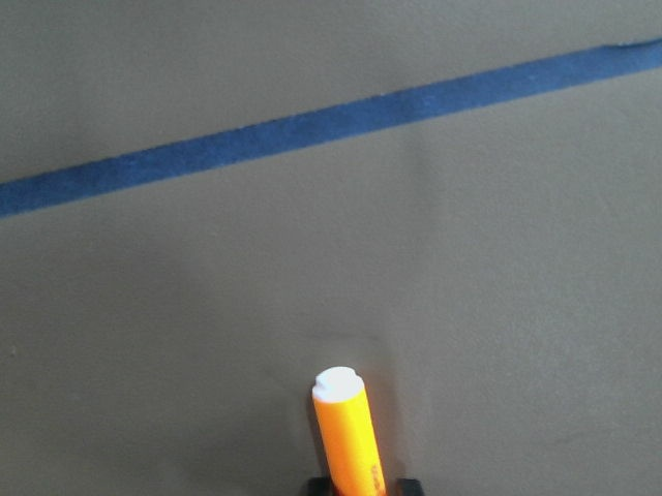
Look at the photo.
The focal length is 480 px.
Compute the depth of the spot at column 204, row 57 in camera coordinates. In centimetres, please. 14.3 centimetres.
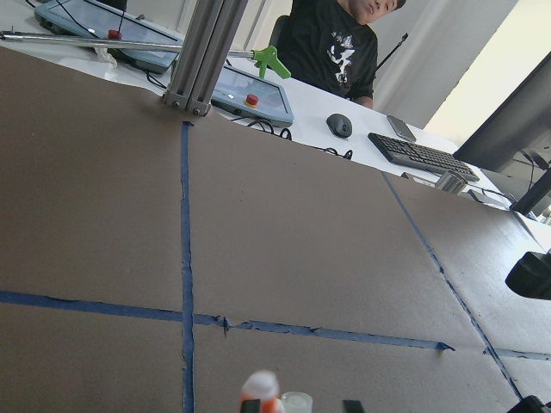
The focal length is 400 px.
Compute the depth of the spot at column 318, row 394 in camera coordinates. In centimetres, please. 34.8 centimetres.
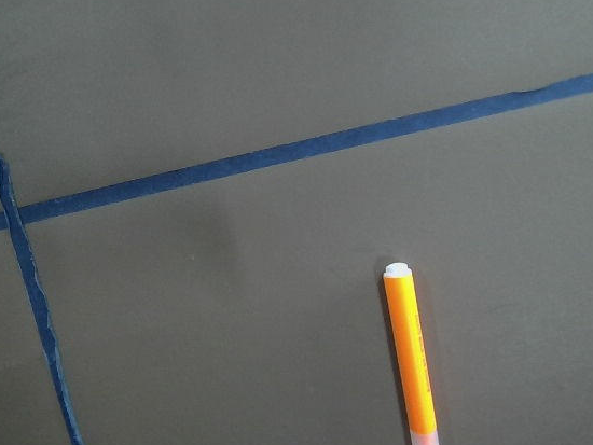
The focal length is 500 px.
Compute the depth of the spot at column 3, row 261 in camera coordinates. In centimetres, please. 28.9 centimetres.
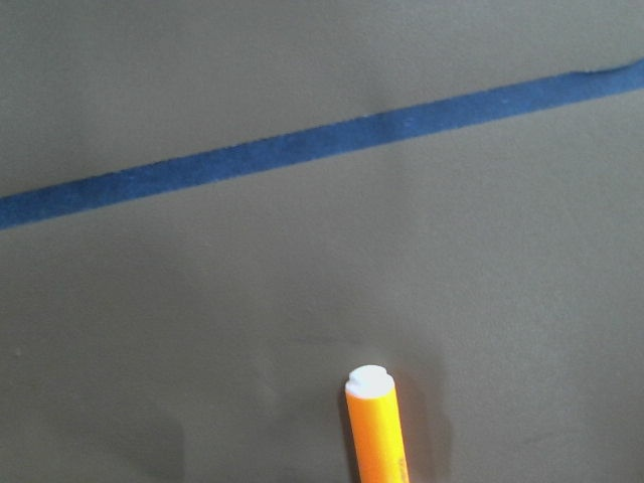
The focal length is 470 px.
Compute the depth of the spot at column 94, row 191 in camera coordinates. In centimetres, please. 15.2 centimetres.
